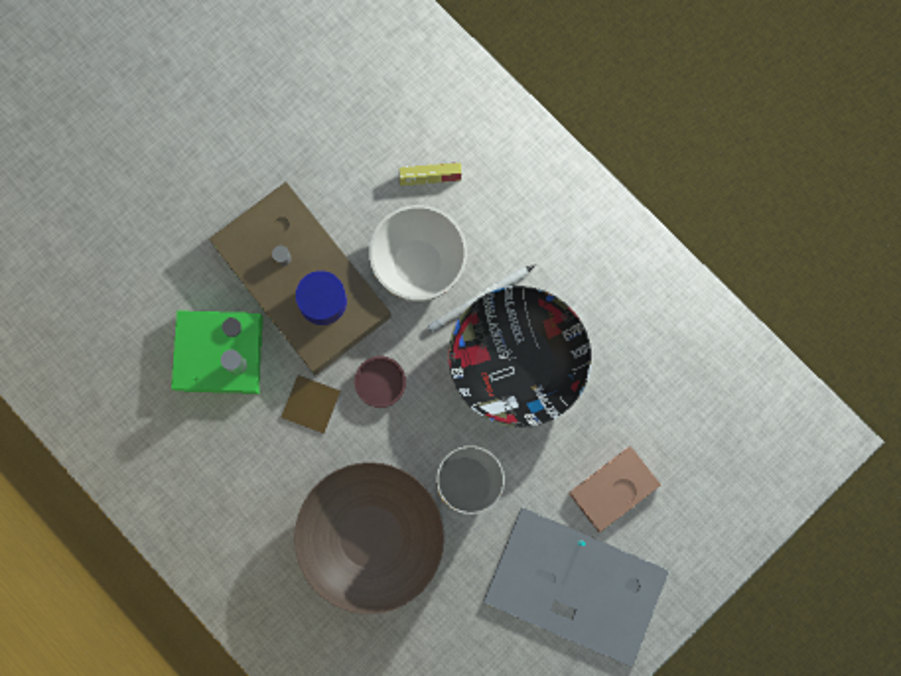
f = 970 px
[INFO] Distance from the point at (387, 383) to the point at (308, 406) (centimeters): 9.2 centimeters
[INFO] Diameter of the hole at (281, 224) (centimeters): 1.7 centimeters
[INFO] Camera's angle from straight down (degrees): 11°
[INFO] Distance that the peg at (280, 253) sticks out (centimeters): 1.9 centimeters
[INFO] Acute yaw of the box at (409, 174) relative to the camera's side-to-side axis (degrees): 5°
